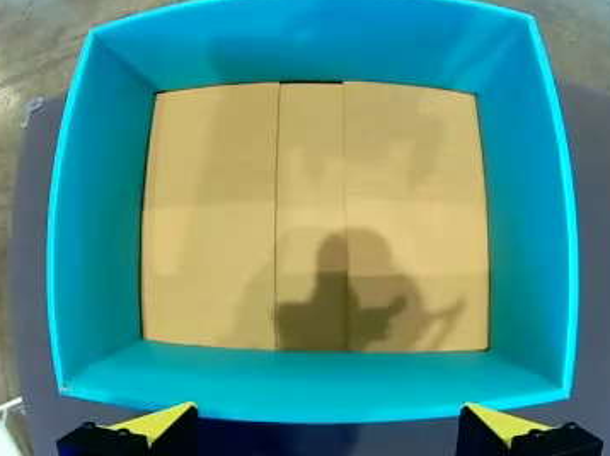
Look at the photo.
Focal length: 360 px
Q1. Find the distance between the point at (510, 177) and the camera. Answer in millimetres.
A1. approximately 282 mm

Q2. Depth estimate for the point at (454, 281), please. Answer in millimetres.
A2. approximately 325 mm

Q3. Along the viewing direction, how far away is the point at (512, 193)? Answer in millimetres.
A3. approximately 281 mm

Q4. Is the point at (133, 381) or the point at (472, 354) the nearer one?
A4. the point at (133, 381)

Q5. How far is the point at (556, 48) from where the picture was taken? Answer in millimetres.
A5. approximately 1131 mm

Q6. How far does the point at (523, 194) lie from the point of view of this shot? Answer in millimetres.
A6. approximately 258 mm

